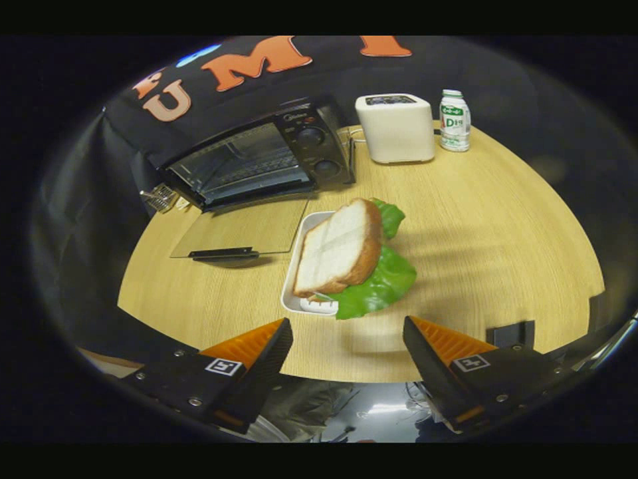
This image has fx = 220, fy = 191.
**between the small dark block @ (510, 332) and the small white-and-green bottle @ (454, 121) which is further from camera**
The small white-and-green bottle is the more distant one.

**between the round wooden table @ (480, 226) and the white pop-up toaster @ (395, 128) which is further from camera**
The white pop-up toaster is the more distant one.

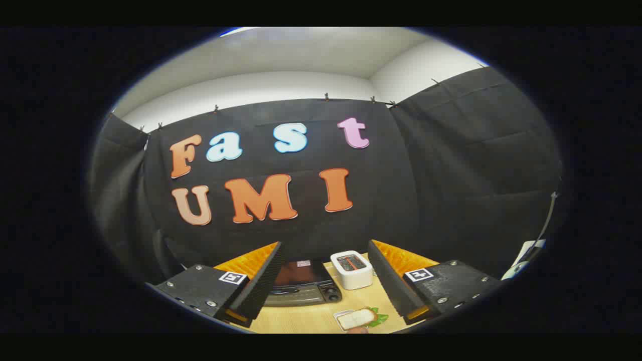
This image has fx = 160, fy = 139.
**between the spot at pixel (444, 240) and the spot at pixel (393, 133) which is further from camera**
The spot at pixel (393, 133) is the more distant one.

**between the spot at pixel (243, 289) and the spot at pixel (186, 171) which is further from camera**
The spot at pixel (186, 171) is the more distant one.

